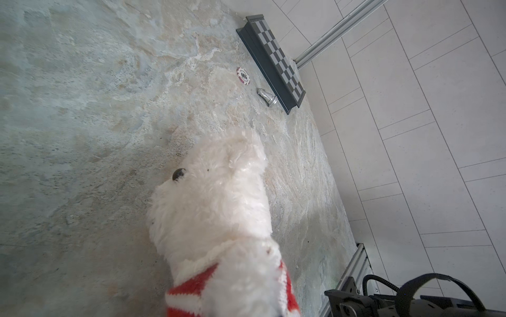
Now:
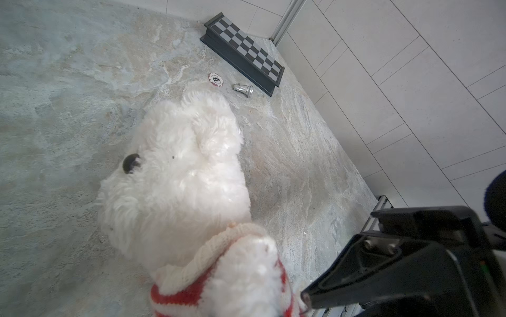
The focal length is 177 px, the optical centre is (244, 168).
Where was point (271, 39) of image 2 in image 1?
[295, 61]
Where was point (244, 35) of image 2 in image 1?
[278, 46]
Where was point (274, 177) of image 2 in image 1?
[279, 198]
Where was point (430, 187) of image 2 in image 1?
[405, 248]
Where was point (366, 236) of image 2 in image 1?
moved
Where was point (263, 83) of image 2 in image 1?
[284, 99]
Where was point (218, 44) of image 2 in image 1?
[253, 42]
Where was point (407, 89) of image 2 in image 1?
[408, 152]
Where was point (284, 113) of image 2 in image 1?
[296, 135]
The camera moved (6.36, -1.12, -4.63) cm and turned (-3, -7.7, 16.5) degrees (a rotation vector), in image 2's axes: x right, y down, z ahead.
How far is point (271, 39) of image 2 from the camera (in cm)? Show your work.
In image 1: (295, 61)
Lens distortion: small, but non-square pixels can throw off triangulation
Estimated depth ≈ 75.5 cm
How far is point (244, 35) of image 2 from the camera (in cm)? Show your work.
In image 1: (278, 46)
Lens distortion: small, but non-square pixels can throw off triangulation
Estimated depth ≈ 54.6 cm
